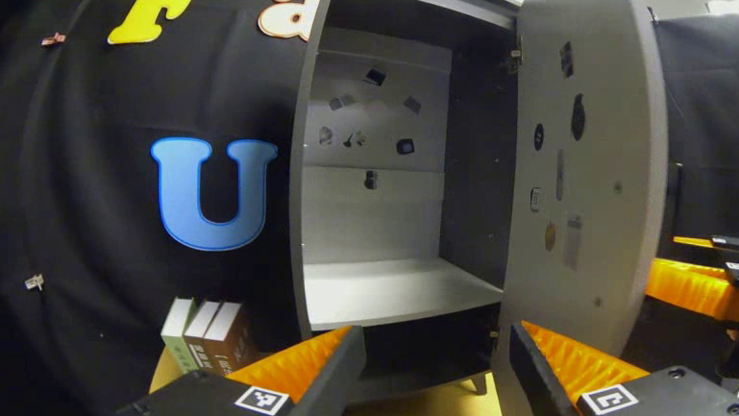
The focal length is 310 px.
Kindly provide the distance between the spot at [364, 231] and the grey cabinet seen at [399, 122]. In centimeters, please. approx 30.6 cm
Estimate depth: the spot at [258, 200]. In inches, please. That's 32.2 in.
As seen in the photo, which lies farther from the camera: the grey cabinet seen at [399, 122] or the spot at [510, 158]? The grey cabinet seen at [399, 122] is further.
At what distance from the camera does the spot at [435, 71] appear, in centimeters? Somewhere near 71.2 cm.
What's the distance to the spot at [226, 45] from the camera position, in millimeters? That's 680 mm.
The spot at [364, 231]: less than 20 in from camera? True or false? false
